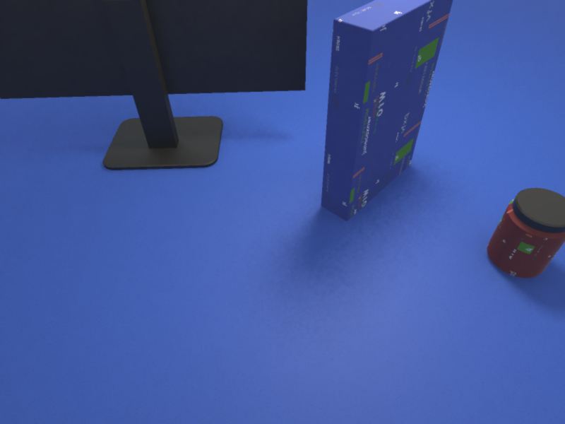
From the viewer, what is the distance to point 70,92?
73.6 centimetres

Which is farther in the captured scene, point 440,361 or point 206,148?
point 206,148

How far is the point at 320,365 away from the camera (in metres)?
0.489

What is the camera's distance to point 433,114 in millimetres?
882

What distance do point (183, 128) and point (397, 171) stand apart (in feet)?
1.446

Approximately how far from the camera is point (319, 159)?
2.547 ft

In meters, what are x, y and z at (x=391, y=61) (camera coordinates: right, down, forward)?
(0.138, -0.190, 0.509)

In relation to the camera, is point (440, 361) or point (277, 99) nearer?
point (440, 361)

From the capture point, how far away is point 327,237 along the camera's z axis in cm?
63.5

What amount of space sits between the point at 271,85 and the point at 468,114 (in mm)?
450

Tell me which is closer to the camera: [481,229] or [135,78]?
[481,229]

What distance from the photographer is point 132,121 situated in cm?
86.6

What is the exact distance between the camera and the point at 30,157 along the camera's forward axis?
0.799 meters

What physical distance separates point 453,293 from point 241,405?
0.319 metres

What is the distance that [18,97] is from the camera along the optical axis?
0.740m

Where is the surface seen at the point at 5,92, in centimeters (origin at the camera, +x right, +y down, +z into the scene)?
(-50.3, -21.7, 73.2)

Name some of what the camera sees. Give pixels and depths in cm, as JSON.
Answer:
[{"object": "monitor", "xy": [153, 63], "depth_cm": 67.4}, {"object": "jar", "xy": [529, 233], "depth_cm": 51.6}, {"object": "box", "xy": [377, 96], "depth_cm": 52.6}]

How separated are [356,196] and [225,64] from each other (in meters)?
0.324
